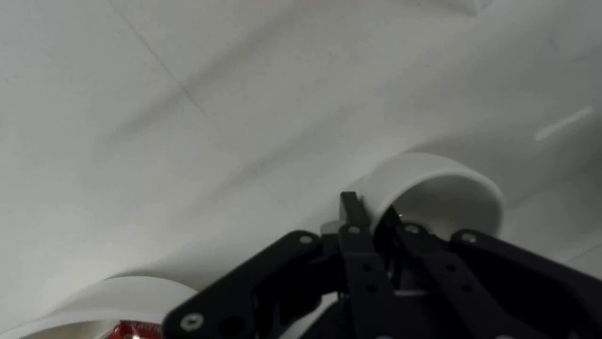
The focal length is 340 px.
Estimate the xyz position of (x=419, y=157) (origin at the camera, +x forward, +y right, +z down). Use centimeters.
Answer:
(19.2, 6.5, -0.8)

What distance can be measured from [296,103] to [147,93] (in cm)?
7.4

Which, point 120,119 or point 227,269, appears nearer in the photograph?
point 120,119

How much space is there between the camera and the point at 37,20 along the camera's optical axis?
0.147 metres

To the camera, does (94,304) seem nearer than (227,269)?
Yes

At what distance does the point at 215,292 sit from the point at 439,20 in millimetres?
159

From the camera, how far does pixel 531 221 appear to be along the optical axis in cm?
24.3

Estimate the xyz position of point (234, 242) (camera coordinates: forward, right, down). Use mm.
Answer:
(223, -44, 46)

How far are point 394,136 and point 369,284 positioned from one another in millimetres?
124

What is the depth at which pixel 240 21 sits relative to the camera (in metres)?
0.158

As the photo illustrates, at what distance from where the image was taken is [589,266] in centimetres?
26.8

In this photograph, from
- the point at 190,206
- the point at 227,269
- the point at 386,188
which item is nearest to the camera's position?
the point at 386,188

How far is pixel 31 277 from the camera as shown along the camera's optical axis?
0.215m

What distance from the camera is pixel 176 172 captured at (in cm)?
19.3

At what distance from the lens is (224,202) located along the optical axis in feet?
0.679

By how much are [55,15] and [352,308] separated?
0.167 metres

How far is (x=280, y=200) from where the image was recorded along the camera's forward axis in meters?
0.212

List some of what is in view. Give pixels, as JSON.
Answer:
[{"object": "white teacup", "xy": [437, 169]}]
